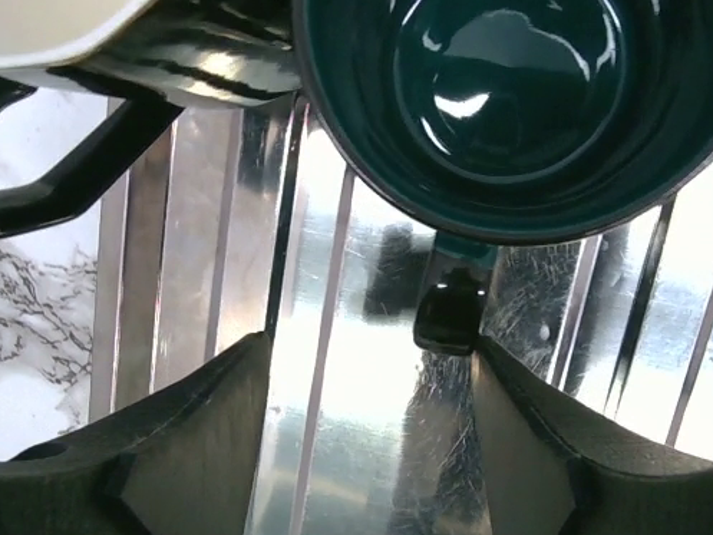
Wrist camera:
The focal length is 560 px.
<question>Need depth of point 571,481 from the camera. Round it. Tell me briefly.</question>
<answer>Roughly 6 cm from the viewpoint.</answer>
<question>Depth estimate for point 353,284, please. Round it. Tell me briefly.</question>
<answer>Around 21 cm.</answer>
<question>How far is point 52,56 from me, looking through this camera? Round it. Tell me briefly.</question>
<answer>9 cm.</answer>
